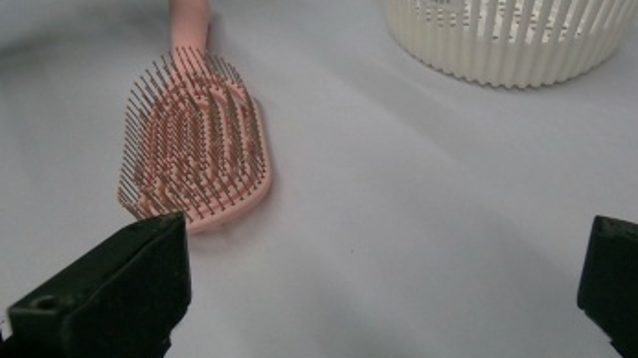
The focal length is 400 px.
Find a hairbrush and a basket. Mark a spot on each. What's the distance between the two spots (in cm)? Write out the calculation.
Hairbrush: at (195, 164), depth ≈ 20.8 cm
Basket: at (508, 30), depth ≈ 19.4 cm
Difference in the image plane ≈ 17.0 cm
Depth difference = 20.8 − 19.4 = 1.4 cm
Total distance = √(difference in the image plane² + depth difference²) = √(17.0² + 1.4²) = 17.1 cm
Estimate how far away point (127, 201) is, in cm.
21.6
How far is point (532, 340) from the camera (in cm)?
14.5
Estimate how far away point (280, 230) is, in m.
0.190
